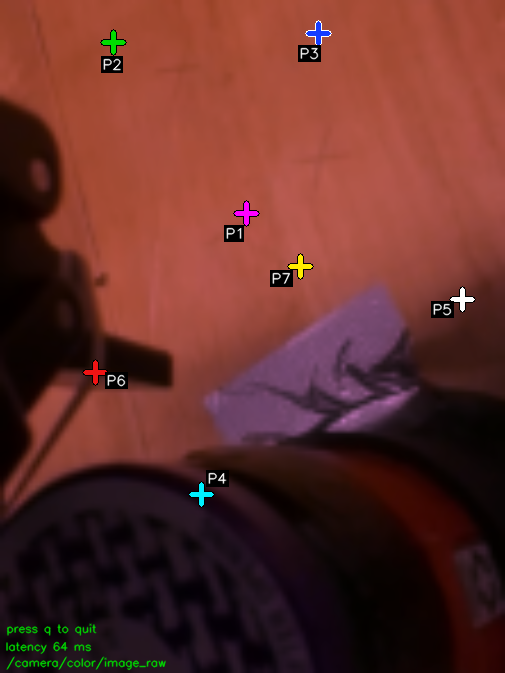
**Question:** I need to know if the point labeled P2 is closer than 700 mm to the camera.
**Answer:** Yes.

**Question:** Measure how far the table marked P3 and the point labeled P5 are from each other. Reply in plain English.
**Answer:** About 98 mm, straight-line.

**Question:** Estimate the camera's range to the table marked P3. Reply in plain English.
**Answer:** Depth: 261 mm.

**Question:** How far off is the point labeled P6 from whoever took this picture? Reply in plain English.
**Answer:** Somewhere near 128 mm.

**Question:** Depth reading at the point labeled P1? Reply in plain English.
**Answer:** I'd estimate 266 mm.

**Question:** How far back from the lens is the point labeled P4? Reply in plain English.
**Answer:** Close to 98 mm.

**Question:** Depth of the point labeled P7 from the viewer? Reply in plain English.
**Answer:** Somewhere near 253 mm.

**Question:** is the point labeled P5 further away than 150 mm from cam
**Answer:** Yes.

